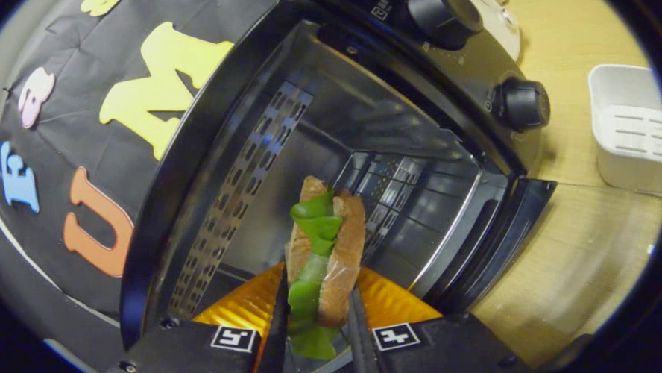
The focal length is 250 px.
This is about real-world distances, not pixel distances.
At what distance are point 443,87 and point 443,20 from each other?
0.104ft

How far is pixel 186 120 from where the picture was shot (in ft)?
0.225

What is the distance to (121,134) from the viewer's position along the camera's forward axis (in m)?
0.417

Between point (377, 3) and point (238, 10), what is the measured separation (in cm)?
62.3

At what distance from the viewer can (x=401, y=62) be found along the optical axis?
77 millimetres

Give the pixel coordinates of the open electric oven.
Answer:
(349, 143)

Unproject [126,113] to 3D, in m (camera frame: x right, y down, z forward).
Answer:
(-0.514, -0.204, 0.412)

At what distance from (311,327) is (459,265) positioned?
8.9cm

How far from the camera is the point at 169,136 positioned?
46.2 cm

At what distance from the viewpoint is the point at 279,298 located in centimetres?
9.8

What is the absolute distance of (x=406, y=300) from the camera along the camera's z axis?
95mm

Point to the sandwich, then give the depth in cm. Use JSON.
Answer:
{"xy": [323, 263], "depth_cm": 10.9}

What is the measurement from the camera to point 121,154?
0.426m

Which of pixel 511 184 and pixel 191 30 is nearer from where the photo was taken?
pixel 511 184

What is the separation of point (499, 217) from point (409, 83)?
9.4 cm

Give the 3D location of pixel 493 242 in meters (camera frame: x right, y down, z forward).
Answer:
(0.090, 0.036, 0.107)

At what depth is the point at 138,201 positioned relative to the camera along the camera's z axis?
0.460 meters

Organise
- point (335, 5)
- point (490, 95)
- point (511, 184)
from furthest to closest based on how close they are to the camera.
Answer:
point (511, 184) → point (490, 95) → point (335, 5)

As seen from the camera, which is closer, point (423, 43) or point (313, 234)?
point (423, 43)
